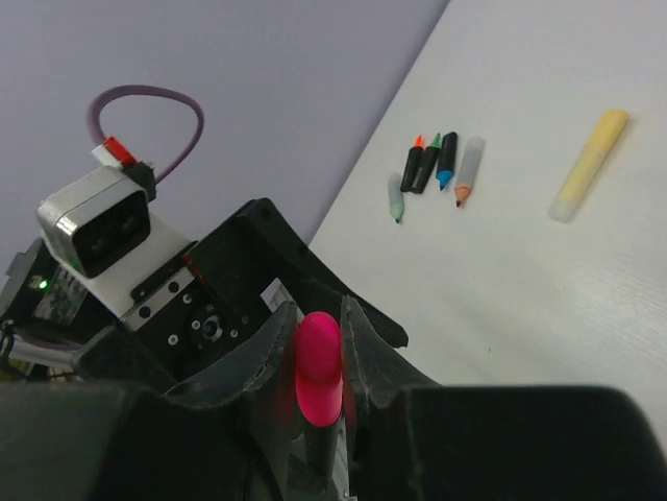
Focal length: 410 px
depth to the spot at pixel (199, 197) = 772 mm
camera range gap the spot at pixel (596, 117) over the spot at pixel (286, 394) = 327 mm
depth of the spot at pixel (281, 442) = 87 mm
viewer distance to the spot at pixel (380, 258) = 640 mm
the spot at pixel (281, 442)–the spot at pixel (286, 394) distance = 11 mm
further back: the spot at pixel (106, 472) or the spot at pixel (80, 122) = The spot at pixel (80, 122)
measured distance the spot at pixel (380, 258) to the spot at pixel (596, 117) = 331 mm
